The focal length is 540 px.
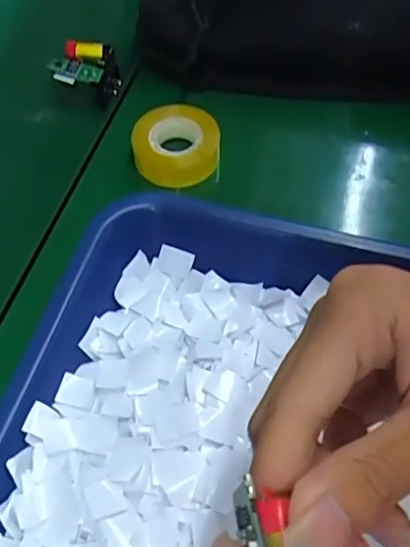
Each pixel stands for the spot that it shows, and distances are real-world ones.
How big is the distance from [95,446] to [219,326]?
0.09 metres

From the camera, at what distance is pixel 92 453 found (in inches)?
9.47

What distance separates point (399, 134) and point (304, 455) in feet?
1.10

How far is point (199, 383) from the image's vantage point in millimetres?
259

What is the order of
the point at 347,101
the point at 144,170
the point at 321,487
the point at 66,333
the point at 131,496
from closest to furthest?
the point at 321,487
the point at 131,496
the point at 66,333
the point at 144,170
the point at 347,101

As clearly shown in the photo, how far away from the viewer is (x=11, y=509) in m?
0.23

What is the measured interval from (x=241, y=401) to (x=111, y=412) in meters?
0.06

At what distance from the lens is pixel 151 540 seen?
22.0 centimetres

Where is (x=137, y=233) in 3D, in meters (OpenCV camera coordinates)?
(-0.039, -0.023, 0.313)

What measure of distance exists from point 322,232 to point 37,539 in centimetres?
20.8

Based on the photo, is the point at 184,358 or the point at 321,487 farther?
the point at 184,358

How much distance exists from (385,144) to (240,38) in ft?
0.45

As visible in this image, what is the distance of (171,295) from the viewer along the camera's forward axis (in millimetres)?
303

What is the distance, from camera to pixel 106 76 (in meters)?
0.40

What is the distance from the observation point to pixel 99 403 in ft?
0.84

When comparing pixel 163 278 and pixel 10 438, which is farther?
pixel 163 278

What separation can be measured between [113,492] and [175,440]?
35mm

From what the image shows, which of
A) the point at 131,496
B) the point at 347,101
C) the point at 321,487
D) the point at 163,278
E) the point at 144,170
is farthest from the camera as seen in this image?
the point at 347,101

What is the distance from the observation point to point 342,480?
0.440 feet

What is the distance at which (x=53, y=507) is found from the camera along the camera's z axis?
229 mm

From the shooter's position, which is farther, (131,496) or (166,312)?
(166,312)

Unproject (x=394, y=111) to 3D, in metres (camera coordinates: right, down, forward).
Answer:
(0.142, -0.121, 0.415)

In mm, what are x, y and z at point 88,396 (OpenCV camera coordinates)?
(-57, 60, 260)
